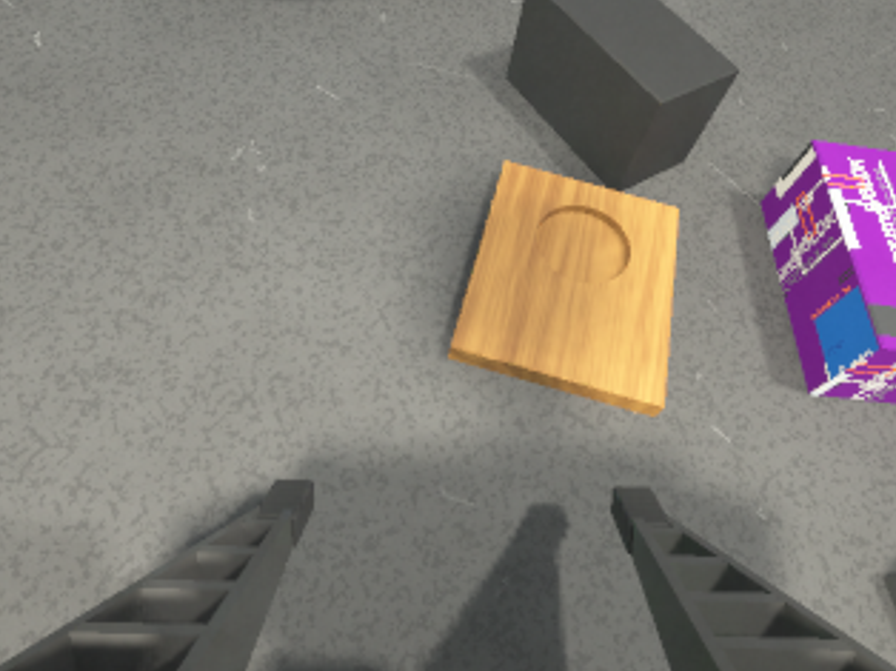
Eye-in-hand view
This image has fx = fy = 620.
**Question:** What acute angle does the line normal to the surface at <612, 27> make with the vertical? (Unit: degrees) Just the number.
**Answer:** 1

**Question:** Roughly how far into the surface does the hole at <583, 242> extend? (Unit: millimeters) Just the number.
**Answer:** 4

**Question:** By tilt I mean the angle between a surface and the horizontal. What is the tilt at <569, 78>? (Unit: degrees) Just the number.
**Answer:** 90

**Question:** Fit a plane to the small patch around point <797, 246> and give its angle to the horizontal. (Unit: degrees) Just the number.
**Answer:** 90

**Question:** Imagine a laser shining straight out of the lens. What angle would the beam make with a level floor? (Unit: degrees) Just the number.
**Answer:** 62

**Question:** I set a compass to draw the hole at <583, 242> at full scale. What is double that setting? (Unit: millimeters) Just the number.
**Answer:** 33

